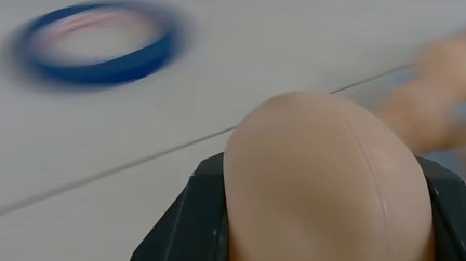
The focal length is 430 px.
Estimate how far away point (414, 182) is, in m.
0.070
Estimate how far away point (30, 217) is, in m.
0.191
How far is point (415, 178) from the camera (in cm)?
7.1
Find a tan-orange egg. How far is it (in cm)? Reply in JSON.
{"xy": [331, 229], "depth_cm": 6.3}
